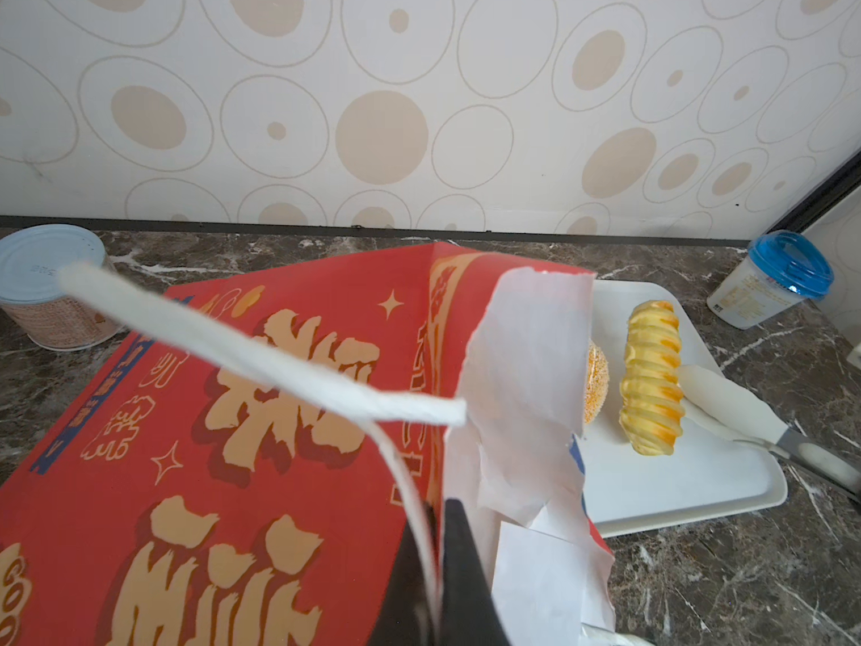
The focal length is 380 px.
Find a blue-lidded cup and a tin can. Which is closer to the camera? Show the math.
Blue-lidded cup: at (785, 273), depth ~ 46.5 cm
Tin can: at (17, 266), depth ~ 28.2 cm
Compare the depths: 28.2 < 46.5
Closer: tin can
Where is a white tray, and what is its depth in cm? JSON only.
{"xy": [717, 479], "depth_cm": 38.9}
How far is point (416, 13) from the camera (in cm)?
34.8
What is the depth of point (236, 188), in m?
0.43
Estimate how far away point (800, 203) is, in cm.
68.4
